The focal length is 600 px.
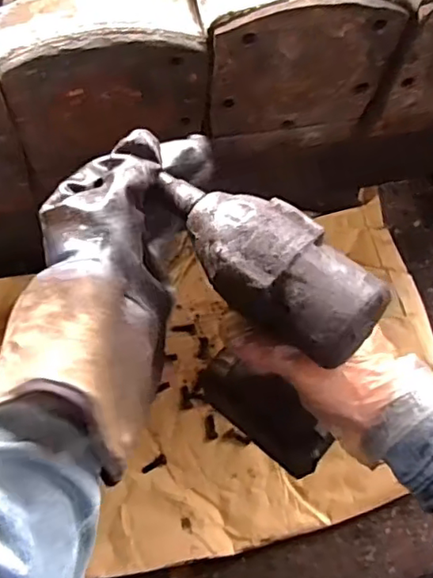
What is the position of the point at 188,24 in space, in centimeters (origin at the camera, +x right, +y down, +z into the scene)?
(-2.2, -20.9, 45.2)

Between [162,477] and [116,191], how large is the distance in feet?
1.688

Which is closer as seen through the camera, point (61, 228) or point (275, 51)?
point (61, 228)

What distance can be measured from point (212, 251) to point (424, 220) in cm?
71.0

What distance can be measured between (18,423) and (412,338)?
0.662m

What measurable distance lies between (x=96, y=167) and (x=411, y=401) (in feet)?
0.812

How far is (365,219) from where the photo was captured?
904 millimetres

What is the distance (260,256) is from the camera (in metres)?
0.328

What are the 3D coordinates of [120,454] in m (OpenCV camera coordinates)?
(-0.052, 0.087, 0.326)

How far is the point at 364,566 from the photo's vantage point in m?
0.776

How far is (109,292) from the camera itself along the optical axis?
12.43 inches

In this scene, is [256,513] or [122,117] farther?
[256,513]

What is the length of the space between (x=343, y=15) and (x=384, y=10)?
35mm

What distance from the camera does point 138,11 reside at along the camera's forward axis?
1.424ft

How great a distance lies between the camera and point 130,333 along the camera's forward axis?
0.331 metres

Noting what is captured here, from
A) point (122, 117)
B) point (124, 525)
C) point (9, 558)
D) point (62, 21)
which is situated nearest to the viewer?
point (9, 558)

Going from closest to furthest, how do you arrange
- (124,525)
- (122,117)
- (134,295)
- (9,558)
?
1. (9,558)
2. (134,295)
3. (122,117)
4. (124,525)

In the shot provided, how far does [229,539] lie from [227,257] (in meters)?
0.531

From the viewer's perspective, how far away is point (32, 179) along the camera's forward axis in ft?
1.801

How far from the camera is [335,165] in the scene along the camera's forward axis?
110.7cm

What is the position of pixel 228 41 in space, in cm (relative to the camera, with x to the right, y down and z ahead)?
(0.9, -19.3, 44.9)

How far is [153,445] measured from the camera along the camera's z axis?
792mm
